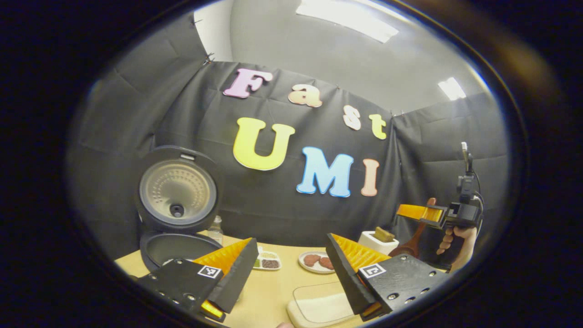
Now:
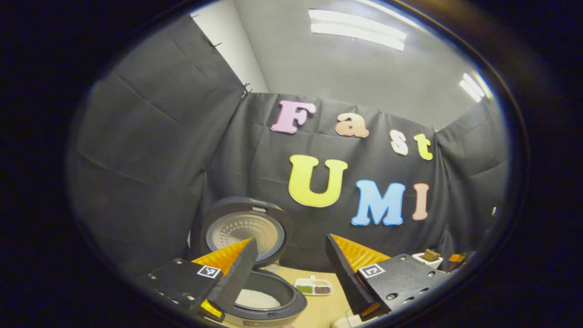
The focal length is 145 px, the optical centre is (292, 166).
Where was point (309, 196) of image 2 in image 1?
[253, 158]
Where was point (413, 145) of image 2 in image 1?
[367, 123]
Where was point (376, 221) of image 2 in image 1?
[322, 191]
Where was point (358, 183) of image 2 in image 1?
[304, 149]
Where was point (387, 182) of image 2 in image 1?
[335, 152]
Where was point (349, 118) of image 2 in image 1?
[304, 89]
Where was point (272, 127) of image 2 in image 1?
[225, 92]
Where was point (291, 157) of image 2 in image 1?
[239, 120]
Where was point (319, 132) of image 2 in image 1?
[271, 98]
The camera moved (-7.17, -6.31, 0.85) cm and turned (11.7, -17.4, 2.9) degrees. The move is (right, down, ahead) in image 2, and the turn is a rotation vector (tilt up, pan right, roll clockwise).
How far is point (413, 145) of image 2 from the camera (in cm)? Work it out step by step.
Same point in image 1: (367, 123)
Lens distortion: too large to triangulate
Depth by eye ≈ 86.4 cm
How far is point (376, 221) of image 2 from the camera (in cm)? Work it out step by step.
Same point in image 1: (322, 191)
Lens distortion: too large to triangulate
Depth by eye ≈ 71.7 cm
